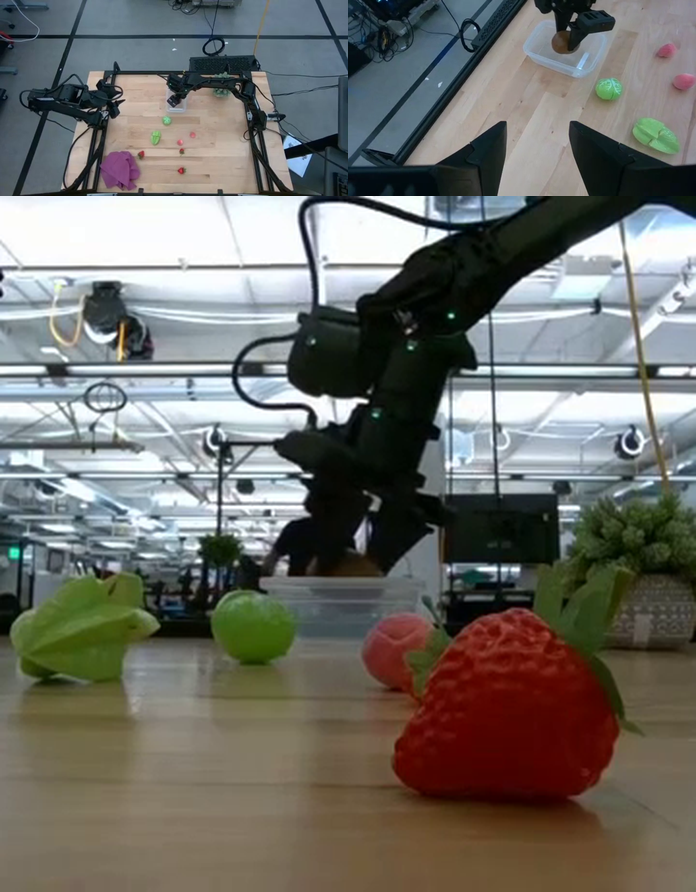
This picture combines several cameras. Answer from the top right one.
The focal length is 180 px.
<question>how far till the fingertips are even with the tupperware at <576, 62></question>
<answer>Around 34 centimeters</answer>
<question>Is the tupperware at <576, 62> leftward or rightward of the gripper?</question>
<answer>Right</answer>
